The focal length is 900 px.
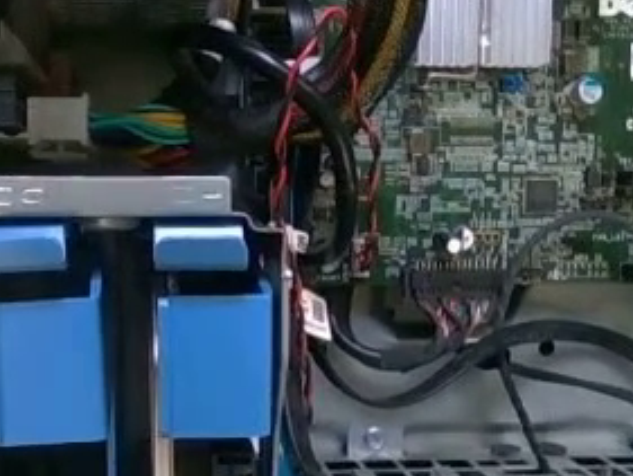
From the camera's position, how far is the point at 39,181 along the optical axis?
15.1 centimetres

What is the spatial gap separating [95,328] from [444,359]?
0.187 m

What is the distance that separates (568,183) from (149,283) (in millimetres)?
191

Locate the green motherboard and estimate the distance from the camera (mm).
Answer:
(586,34), 315 mm

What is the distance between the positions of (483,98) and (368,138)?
41mm

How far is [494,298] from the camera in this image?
0.312 m

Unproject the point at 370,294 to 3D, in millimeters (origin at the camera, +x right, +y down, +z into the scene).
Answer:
(18, 20, 311)

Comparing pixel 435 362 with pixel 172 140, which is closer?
pixel 172 140

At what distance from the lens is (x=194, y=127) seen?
24.0 centimetres

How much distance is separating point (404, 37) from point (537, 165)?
3.63 inches

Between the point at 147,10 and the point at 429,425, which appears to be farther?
the point at 429,425

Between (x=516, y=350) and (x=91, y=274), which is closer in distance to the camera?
(x=91, y=274)

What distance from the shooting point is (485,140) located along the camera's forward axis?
0.310 meters

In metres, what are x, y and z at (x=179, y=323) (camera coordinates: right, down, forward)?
(-0.024, 0.015, 0.156)

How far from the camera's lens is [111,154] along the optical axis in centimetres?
22.7

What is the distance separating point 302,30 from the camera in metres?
0.275

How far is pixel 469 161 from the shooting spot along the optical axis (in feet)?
1.013

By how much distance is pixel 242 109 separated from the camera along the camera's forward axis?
0.811ft
